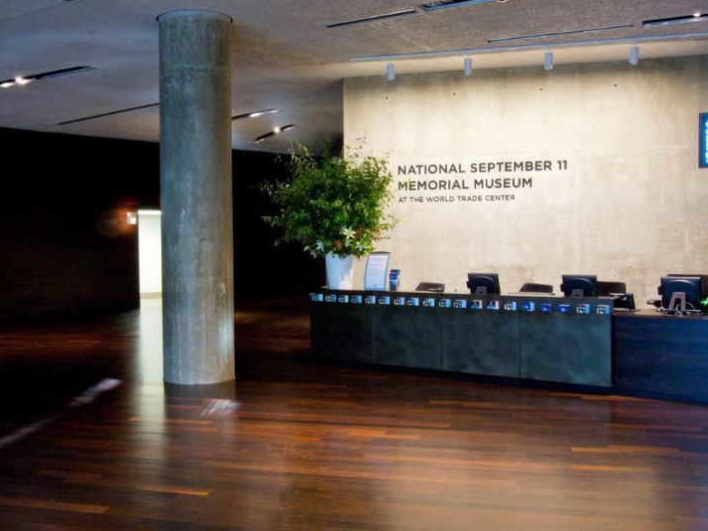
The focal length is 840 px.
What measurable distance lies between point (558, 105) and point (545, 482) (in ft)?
23.1

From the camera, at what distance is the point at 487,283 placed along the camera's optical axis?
8.60m

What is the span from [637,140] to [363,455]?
6749mm

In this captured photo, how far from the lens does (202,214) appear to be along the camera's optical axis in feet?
26.9

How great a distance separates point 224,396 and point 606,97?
6217mm

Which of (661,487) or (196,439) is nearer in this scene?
(661,487)

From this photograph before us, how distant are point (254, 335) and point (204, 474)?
7769 mm

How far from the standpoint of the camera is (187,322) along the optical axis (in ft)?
27.0

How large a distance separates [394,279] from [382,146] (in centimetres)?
292

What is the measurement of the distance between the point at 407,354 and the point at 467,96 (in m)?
4.00

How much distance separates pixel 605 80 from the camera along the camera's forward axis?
10714 mm

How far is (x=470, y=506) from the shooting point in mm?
4347

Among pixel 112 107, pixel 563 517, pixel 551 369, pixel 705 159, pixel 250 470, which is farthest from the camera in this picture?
pixel 112 107

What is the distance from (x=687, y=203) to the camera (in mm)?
10412

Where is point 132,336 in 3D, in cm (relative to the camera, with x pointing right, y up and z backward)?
(-335, -107, -1255)

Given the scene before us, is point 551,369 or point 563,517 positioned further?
point 551,369

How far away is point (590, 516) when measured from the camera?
165 inches

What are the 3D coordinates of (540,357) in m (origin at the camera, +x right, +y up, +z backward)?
(1.75, -0.87, -8.01)

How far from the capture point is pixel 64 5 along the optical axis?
7.81m

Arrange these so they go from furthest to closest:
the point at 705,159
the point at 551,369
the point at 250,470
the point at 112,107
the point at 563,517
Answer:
the point at 112,107 → the point at 705,159 → the point at 551,369 → the point at 250,470 → the point at 563,517

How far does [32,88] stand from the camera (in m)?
12.0

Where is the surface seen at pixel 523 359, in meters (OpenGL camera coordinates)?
(1.61, -0.90, -8.09)

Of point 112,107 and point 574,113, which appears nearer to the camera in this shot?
point 574,113
